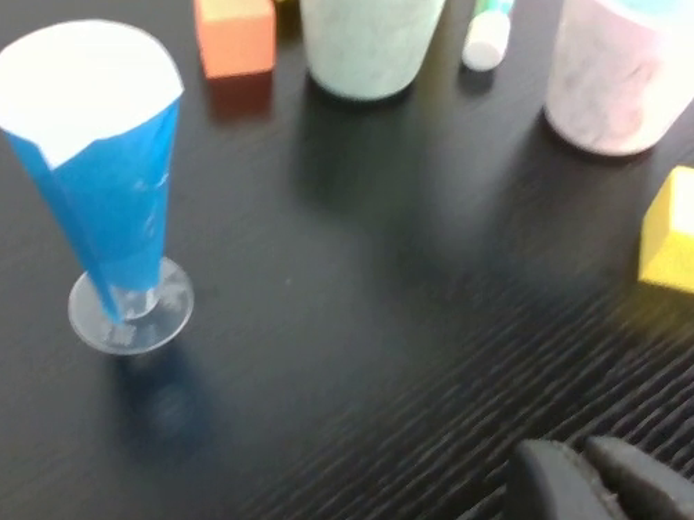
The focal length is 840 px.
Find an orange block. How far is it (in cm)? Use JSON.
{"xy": [234, 10], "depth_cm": 41.6}
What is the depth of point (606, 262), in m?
0.367
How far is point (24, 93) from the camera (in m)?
0.245
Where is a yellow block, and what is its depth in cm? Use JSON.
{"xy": [668, 230], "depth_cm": 34.0}
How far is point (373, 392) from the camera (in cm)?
33.0
